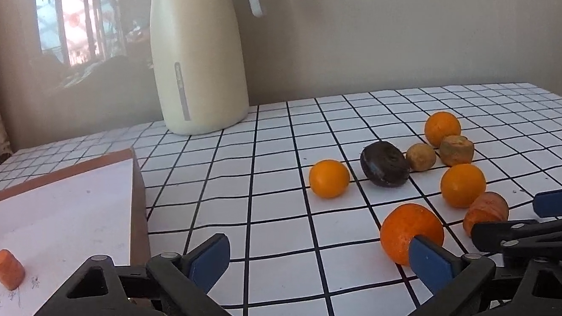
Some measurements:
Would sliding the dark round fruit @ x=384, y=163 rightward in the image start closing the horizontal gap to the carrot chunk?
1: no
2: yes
2
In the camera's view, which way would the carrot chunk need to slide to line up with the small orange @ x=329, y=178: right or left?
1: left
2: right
1
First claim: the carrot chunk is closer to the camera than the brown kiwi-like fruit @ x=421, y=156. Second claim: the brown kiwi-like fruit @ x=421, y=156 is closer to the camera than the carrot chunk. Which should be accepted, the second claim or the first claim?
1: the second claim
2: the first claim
2
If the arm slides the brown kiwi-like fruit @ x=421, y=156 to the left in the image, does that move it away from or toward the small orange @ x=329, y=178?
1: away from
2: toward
2
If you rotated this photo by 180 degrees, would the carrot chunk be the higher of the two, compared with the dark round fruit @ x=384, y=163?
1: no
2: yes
2
